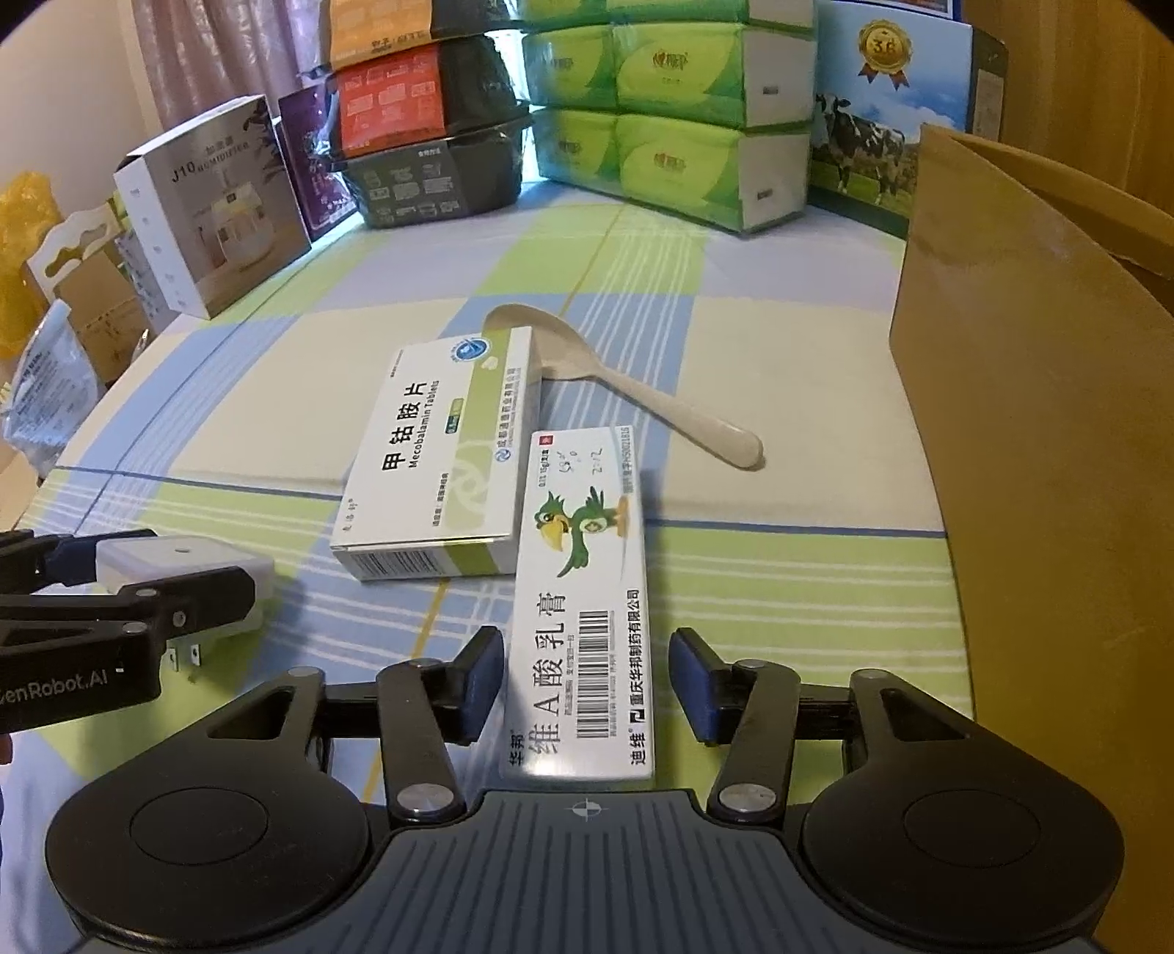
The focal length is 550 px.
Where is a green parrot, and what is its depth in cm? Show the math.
Location: (593, 518)
Endpoints: (544, 539), (627, 503)
Size in pixels = sqrt((627 - 544)^2 + (539 - 503)^2) = 90 px
Physical size ≈ 2.9 cm
Distance = focal length * physical size / size in pixels = 550 * 2.9 / 90 = 17.7 cm
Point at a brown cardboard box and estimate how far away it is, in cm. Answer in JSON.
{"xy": [1033, 346], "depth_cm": 11.0}
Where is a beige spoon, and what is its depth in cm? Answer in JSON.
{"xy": [569, 359], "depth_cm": 25.9}
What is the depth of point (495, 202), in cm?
44.5
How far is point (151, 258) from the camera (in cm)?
38.3
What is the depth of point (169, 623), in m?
0.122
